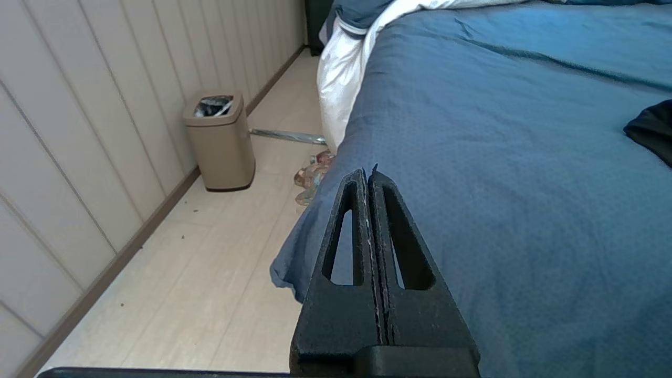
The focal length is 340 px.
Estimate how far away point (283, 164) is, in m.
1.141
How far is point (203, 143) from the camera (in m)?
0.954
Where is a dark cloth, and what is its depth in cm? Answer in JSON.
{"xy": [647, 129], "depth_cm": 35.6}
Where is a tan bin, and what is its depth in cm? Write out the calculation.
Position in the image: (218, 133)
Opposite edges: (193, 146), (249, 135)
Span in the image = sqrt((249 - 193)**2 + (146 - 135)**2) = 57 px
Physical span ~ 16.4 cm
Distance = focal length * physical span / span in the image = 340 * 16.4 / 57 = 97.8 cm
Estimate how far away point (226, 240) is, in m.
0.896
